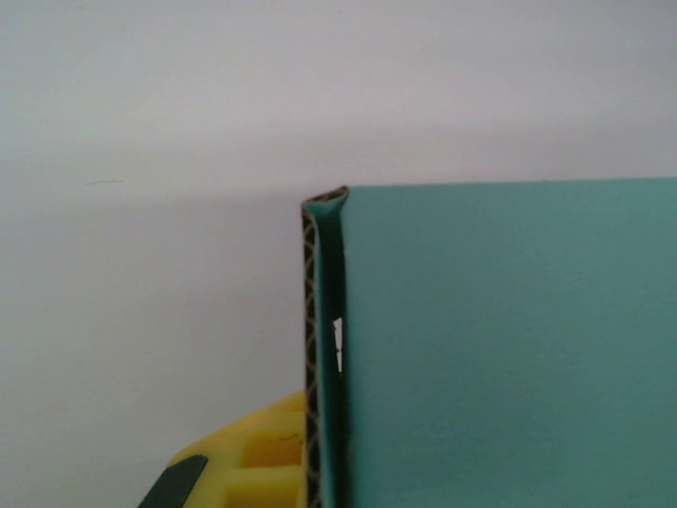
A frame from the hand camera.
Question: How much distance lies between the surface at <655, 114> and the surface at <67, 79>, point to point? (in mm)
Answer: 490mm

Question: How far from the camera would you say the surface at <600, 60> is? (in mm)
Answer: 417mm

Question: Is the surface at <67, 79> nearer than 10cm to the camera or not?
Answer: nope

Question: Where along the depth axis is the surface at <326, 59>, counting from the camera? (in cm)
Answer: 32.4cm

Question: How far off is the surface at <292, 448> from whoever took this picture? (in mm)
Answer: 72mm

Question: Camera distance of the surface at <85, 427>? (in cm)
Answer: 17.1cm

